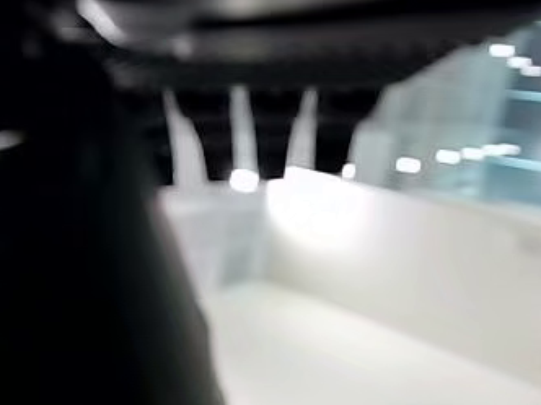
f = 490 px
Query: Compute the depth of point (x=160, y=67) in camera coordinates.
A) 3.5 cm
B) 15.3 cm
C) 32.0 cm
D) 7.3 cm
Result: D) 7.3 cm
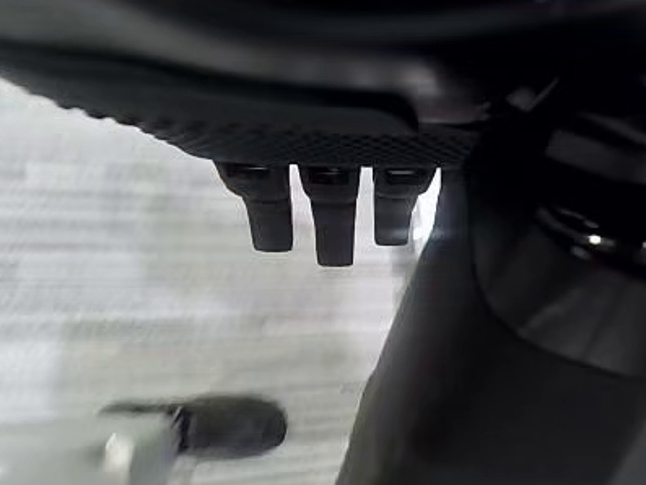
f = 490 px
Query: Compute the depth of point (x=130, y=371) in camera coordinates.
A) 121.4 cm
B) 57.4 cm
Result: B) 57.4 cm
